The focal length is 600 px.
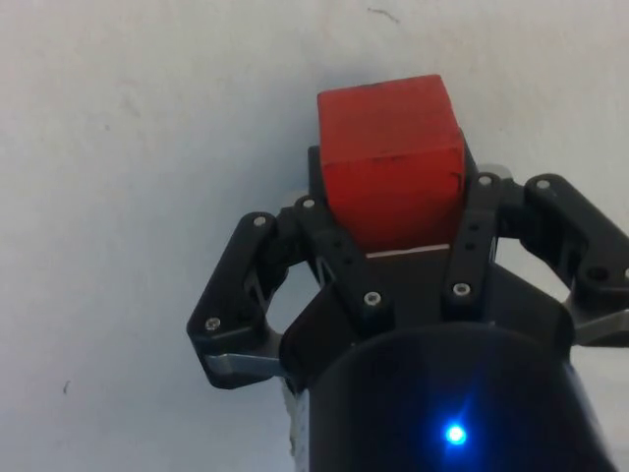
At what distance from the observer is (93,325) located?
0.398 metres

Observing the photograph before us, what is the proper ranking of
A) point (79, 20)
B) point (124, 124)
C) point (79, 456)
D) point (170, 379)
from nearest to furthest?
point (79, 20)
point (124, 124)
point (170, 379)
point (79, 456)

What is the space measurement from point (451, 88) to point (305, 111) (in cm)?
7.6

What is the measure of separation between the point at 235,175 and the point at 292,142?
3.8 centimetres

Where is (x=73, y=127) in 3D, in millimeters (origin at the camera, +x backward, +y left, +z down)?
(-305, 123, -60)

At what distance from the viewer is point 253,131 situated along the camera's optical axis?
0.314 meters

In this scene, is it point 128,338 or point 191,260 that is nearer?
point 191,260

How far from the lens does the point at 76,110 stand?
0.299m

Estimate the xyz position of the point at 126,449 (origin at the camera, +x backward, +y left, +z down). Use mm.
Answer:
(-494, 156, 167)

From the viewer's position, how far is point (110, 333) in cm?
40.4

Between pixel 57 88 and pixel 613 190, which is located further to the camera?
pixel 613 190

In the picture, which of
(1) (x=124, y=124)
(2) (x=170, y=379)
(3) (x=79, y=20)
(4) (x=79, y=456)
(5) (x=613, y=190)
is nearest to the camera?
(3) (x=79, y=20)

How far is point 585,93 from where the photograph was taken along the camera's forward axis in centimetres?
31.7

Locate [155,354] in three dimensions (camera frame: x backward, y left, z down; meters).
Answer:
(-0.422, 0.113, 0.076)

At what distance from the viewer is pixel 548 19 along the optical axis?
0.289 metres

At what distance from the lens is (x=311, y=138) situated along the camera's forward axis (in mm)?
319

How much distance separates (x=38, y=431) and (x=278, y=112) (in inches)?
13.00

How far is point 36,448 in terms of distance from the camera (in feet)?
1.587

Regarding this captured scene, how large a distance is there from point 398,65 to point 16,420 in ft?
1.258

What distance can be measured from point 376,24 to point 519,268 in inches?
7.71

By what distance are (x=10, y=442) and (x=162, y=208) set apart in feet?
0.882

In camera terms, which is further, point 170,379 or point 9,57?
point 170,379

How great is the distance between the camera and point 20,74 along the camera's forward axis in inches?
11.23
